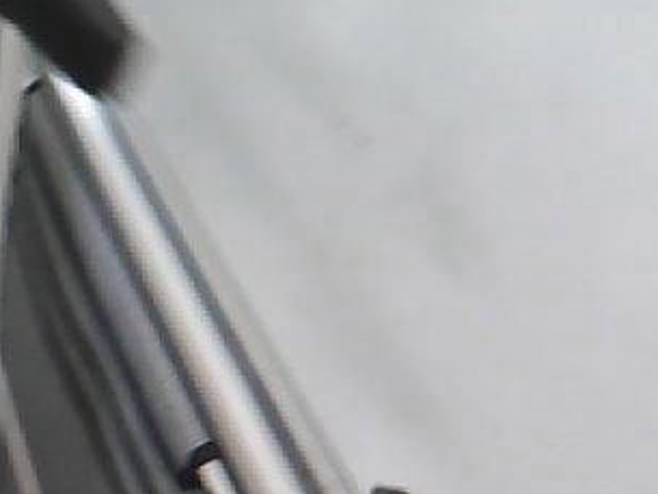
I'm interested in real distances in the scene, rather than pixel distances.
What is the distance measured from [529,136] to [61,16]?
0.178 meters

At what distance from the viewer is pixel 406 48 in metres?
0.371

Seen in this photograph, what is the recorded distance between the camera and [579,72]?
0.298 m

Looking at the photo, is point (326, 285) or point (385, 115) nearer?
point (385, 115)

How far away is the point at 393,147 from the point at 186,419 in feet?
0.826

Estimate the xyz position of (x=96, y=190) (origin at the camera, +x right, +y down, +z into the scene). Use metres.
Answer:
(-0.154, -0.037, 0.694)

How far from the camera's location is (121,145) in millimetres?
662

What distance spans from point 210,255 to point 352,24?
0.557ft

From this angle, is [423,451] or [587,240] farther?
[423,451]

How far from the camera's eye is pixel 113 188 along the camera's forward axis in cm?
64.1

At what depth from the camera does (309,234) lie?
44.0cm

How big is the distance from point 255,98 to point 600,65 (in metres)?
0.215

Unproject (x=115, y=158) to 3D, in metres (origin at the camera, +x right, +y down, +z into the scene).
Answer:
(-0.133, -0.055, 0.656)

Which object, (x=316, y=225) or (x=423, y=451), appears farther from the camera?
(x=316, y=225)

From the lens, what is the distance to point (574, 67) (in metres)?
0.299

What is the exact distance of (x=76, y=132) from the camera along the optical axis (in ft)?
2.296

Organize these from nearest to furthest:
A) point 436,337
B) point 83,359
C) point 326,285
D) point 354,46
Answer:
point 436,337
point 354,46
point 326,285
point 83,359

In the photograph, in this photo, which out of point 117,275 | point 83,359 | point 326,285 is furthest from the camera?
point 83,359

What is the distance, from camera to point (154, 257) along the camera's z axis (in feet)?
1.943

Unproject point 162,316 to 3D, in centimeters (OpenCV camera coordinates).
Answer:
(-9.2, 3.8, 58.3)

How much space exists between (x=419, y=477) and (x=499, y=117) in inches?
5.31

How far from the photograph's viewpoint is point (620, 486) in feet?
0.966

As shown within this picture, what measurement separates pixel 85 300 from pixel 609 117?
48.2 centimetres
